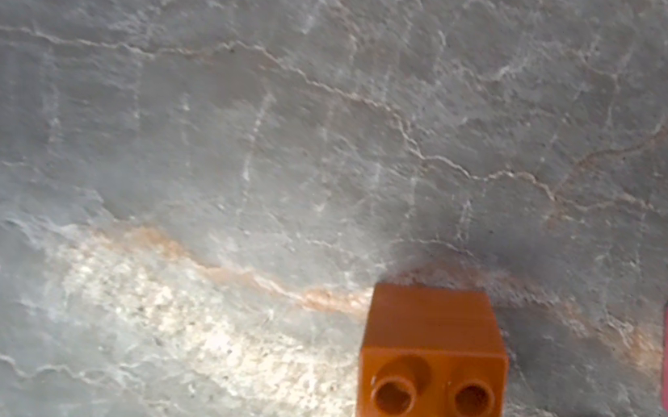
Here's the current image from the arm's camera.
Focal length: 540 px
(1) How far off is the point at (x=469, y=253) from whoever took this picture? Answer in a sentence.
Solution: The camera is 5.7 inches from the point at (x=469, y=253).
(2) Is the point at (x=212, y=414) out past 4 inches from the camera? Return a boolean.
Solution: true
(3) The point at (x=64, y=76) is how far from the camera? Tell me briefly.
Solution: Around 5.9 inches.
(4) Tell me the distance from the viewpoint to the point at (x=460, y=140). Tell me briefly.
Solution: 5.5 inches or so.
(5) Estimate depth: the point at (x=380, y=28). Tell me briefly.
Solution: Approximately 5.4 inches.
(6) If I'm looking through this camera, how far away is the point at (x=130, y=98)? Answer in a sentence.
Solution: It's roughly 5.9 inches from the lens.
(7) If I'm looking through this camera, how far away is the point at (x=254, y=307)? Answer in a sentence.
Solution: It's roughly 6.1 inches from the lens.
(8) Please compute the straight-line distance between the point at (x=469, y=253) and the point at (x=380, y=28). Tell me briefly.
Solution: Roughly 2.3 inches.
